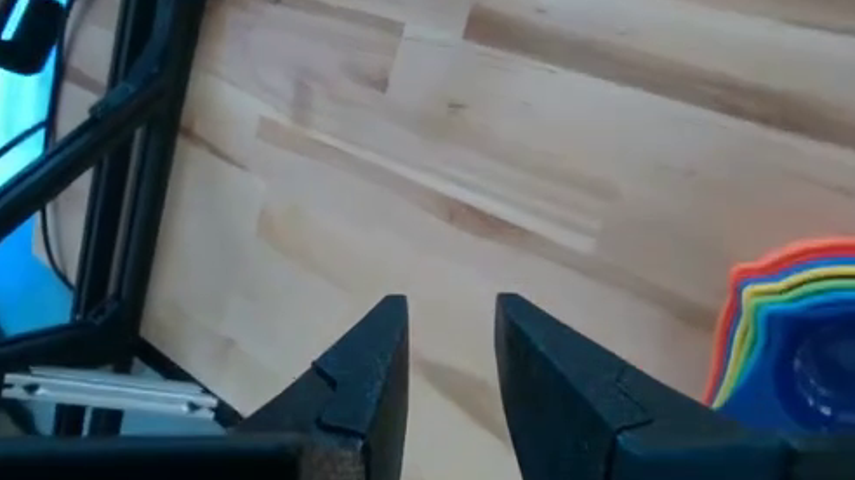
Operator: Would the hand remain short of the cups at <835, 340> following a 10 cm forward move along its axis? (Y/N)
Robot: N
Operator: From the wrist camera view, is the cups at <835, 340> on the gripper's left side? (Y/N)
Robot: N
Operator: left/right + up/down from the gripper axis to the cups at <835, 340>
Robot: right 13.9 cm; down 5.1 cm
